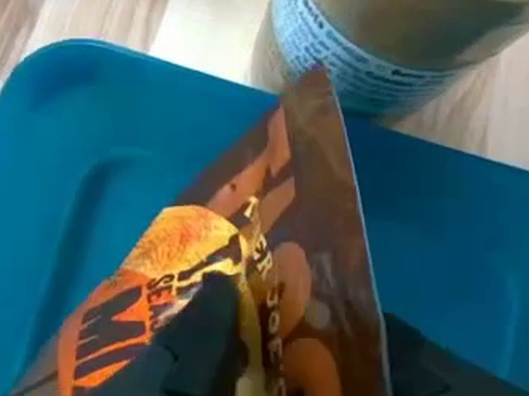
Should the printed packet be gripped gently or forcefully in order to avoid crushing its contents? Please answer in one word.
Gently
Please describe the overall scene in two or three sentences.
A brown and orange printed packet is positioned over a blue tray, with dark shapes, possibly gripper fingers, at the lower part of the image. Behind the tray stands a container with a pale blue printed label. The tray and the container rest on a light surface with a wood-grain pattern.
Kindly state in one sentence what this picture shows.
The picture shows a close view of a brown and orange packet above a blue tray, with a labelled container nearby on a light wood-patterned surface.
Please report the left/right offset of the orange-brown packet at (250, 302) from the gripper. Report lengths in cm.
left by 0.5
